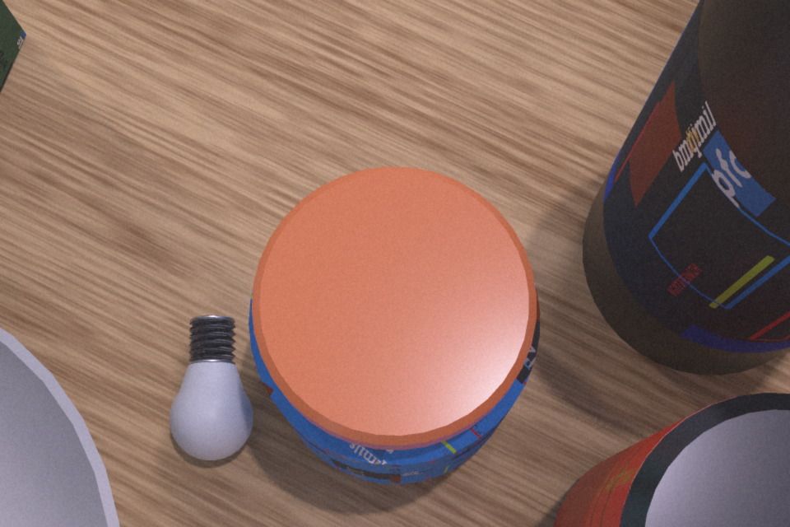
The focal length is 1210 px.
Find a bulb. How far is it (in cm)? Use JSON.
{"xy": [211, 394], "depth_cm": 34.3}
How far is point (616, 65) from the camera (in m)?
0.392
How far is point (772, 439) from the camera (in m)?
0.241
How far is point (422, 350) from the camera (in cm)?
27.3
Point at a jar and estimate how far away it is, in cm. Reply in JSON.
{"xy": [394, 322], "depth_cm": 27.4}
